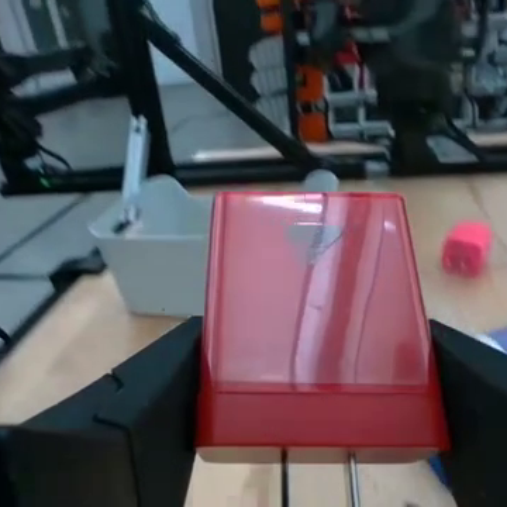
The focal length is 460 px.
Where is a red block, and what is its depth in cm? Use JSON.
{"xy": [317, 302], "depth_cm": 9.2}
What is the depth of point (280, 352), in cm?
8.7
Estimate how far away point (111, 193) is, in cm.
71.6
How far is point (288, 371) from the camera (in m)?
0.09
